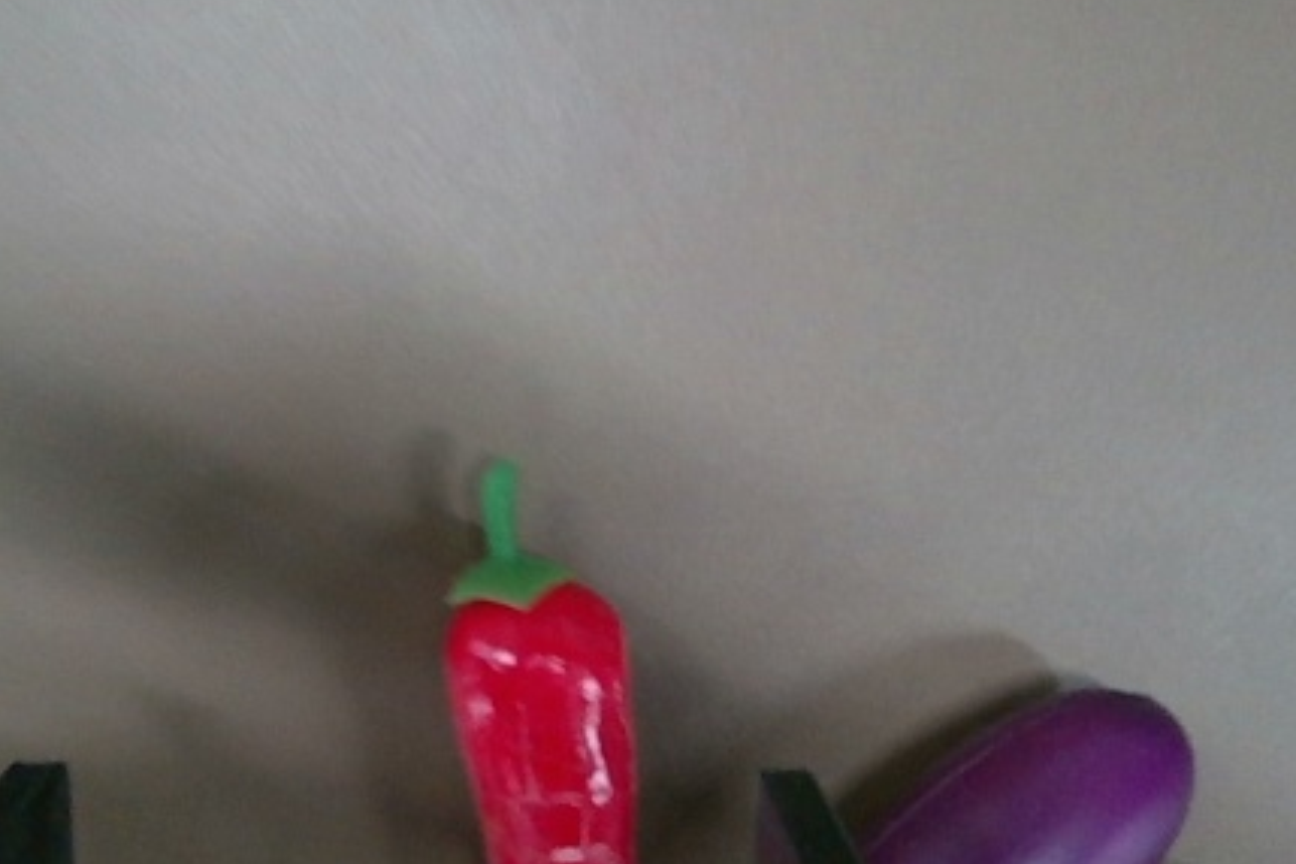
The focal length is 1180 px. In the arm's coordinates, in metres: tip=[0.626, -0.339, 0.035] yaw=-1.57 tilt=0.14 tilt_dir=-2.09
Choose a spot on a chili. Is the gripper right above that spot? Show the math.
Chili: pixel (545, 811)
Where the gripper would land: (400, 657)
Gap right in the image ≈ 0.021 m
Gap up in the image ≈ -0.016 m
Image right, in the arm's axes = (cos(yaw), sin(yaw)) = (cos(-1.57), sin(-1.57)) = (0.001, -1.000)
Image up, in the arm's axes = (-sin(yaw), cos(yaw)) = (1.000, 0.001)
Move = gap right × image right + gap up × image up = 0.021 × (0.001, -1.000) + (-0.016) × (1.000, 0.001) = (-0.016, -0.021) m
Target = tip + move = (0.626, -0.339) + (-0.016, -0.021) = (0.610, -0.360) m
Length of the move = √((-0.016)² + (-0.021)²) = 0.026 m
Lined up (within 0.02 m)? 0.026 ≥ 0.02, so no
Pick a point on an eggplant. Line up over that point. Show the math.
Eggplant: pixel (1025, 835)
Where the gripper would land: (400, 657)
Gap right in the image ≈ 0.102 m
Gap up in the image ≈ -0.026 m
Image right, in the arm's axes = (cos(yaw), sin(yaw)) = (cos(-1.57), sin(-1.57)) = (0.001, -1.000)
Image up, in the arm's axes = (-sin(yaw), cos(yaw)) = (1.000, 0.001)
Move = gap right × image right + gap up × image up = 0.102 × (0.001, -1.000) + (-0.026) × (1.000, 0.001) = (-0.026, -0.102) m
Target = tip + move = (0.626, -0.339) + (-0.026, -0.102) = (0.600, -0.441) m
Length of the move = √((-0.026)² + (-0.102)²) = 0.105 m
Lined up already (within 0.02 m)? 0.105 ≥ 0.02, so no
